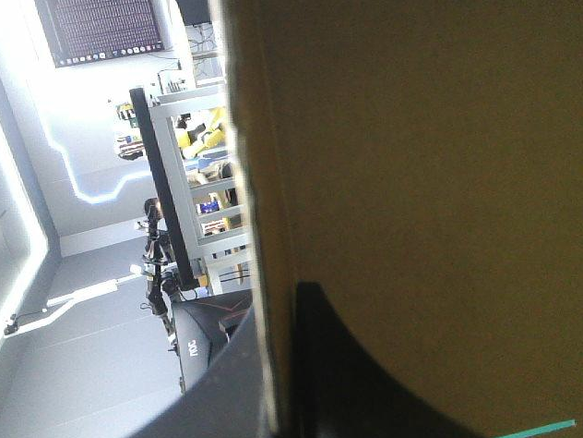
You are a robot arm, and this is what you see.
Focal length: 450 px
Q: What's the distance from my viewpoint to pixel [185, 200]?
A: That's 1.82 m.
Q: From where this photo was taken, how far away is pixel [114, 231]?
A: 5.33 m from the camera.
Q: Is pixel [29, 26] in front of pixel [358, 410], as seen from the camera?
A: No
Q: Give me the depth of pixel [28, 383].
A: I'd estimate 3.89 m.
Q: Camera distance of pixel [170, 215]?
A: I'd say 1.81 m.
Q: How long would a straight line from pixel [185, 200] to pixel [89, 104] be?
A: About 3.62 m apart.
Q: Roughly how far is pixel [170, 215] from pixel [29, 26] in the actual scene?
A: Roughly 3.81 m in a straight line.
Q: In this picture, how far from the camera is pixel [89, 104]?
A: I'd say 4.79 m.
